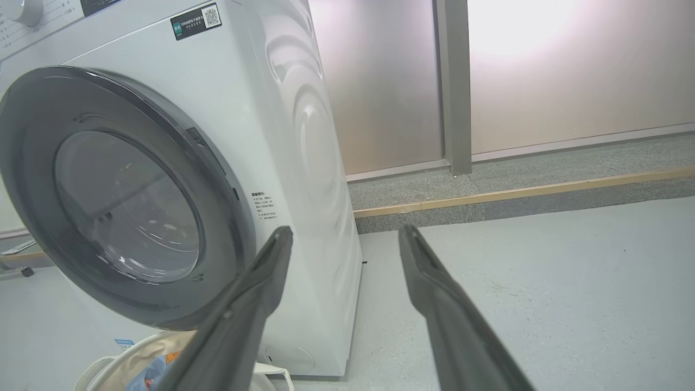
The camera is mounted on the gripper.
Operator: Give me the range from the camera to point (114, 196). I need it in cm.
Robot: About 51.0 cm
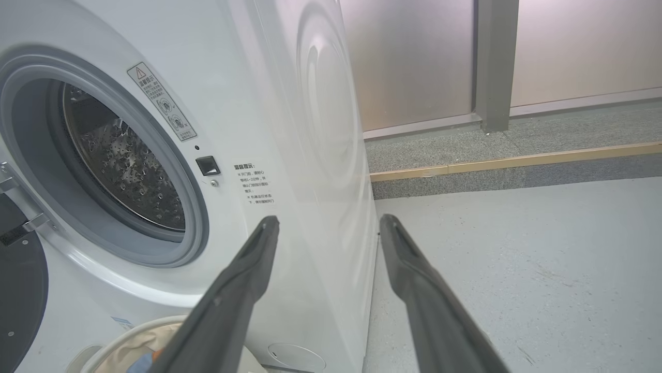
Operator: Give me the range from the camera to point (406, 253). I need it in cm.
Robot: About 9.0 cm
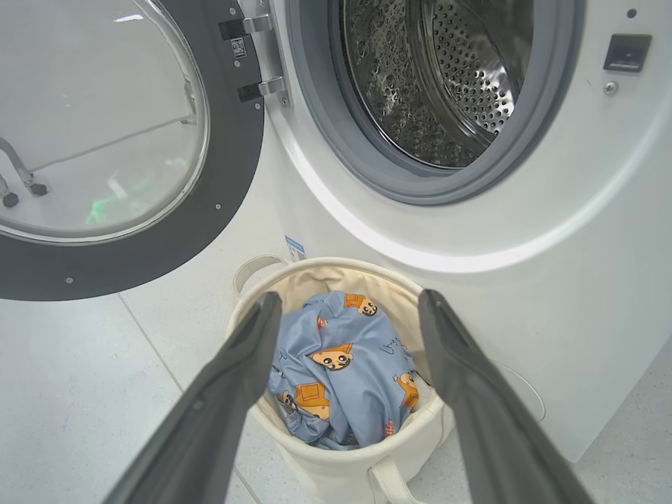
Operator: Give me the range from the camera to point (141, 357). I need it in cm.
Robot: About 73.6 cm
